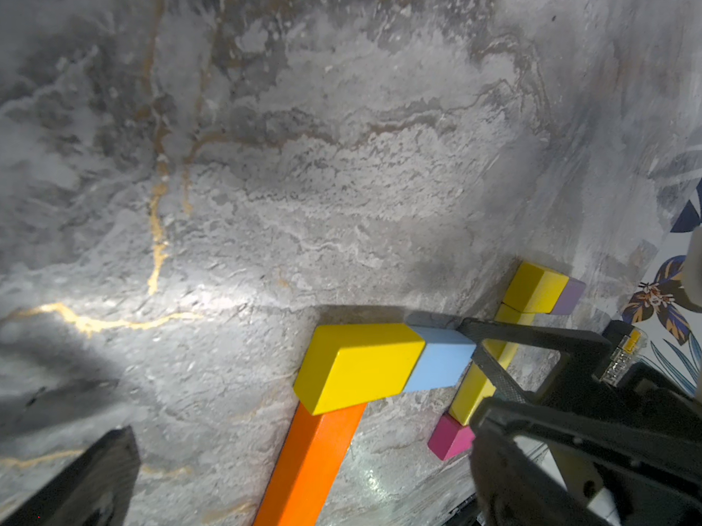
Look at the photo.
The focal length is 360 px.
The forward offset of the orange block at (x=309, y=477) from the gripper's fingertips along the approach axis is 3.8 cm.
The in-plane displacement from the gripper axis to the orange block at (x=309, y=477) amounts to 0.3 cm right and 7.1 cm down.
